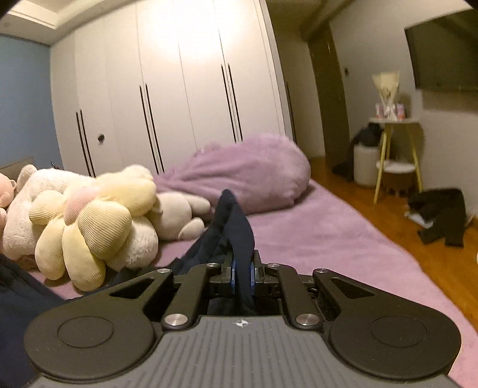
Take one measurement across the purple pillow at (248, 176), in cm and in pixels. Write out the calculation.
Physical size ~ 50.6 cm
Edges: (176, 191), (309, 164)
Size in the image = sqrt((309 - 176)**2 + (191 - 164)**2) = 136 px
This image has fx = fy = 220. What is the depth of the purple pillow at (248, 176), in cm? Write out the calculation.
Distance from the camera = focal length * physical size / size in the image = 220 * 50.6 / 136 = 81.9 cm
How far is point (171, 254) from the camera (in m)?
0.603
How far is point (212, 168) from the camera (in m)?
0.802
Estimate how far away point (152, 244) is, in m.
0.567
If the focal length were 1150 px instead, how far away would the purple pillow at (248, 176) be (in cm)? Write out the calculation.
Distance from the camera = focal length * physical size / size in the image = 1150 * 50.6 / 136 = 427.9 cm
